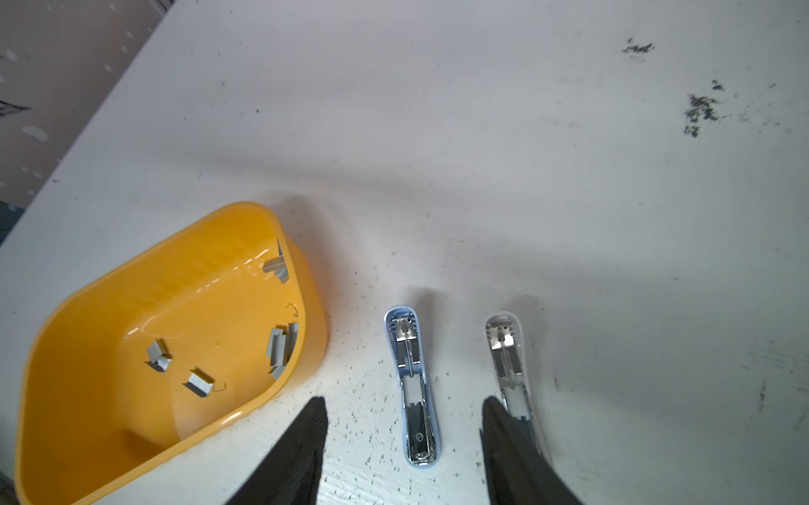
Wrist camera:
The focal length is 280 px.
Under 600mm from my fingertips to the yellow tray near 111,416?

Yes

